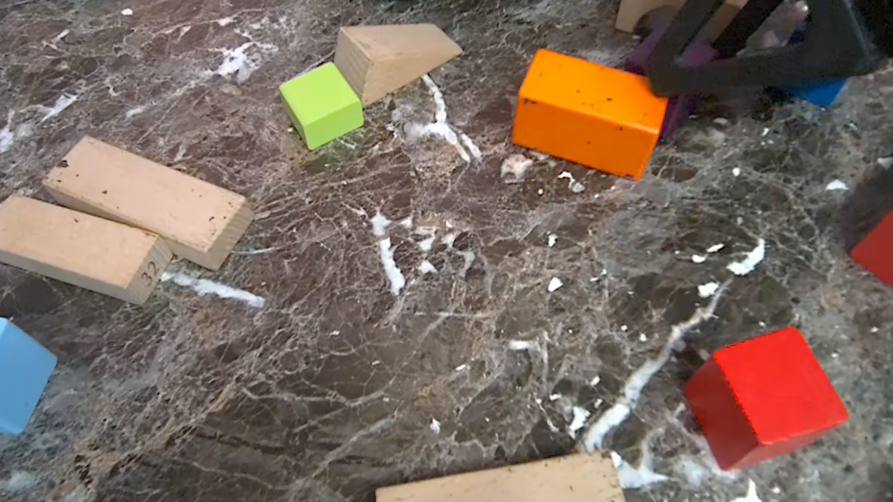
Operator: Suppose the arm on whichever side of the frame is closer handles the orange block at (587, 107). Is that the right-side arm?
Robot: yes
Operator: After a quarter turn to the right, which edge would the orange block at (587, 107) be closer to, the bottom or top?
Robot: bottom
